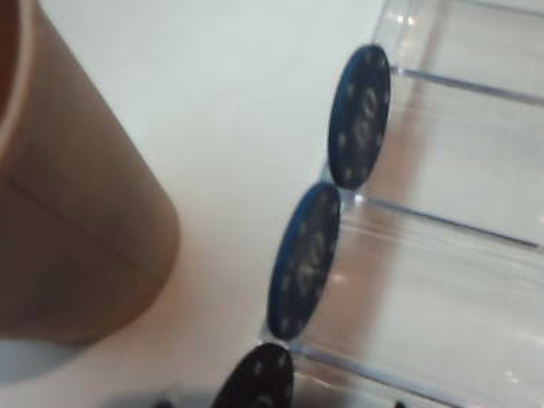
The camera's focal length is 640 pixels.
Prompt: distance camera the tan paper cup seen at (34, 256)
Response: ~11.8 cm.

Prompt: whats closer to the camera point (464, 321) or point (163, 119)
Response: Point (464, 321).

Prompt: Work out how far point (273, 38) is from the camera's viewpoint.
Response: ~20.4 cm.

Prompt: Is the camera closer to point (44, 153) than to point (99, 17)?
Response: Yes.

Prompt: what depth is point (44, 4) at
Response: ~22.8 cm.

Prompt: please estimate depth for point (187, 85)
Response: ~20.4 cm.

Prompt: Using depth, how far is point (187, 85) from the tan paper cup seen at (34, 256)?
Response: ~9.9 cm.

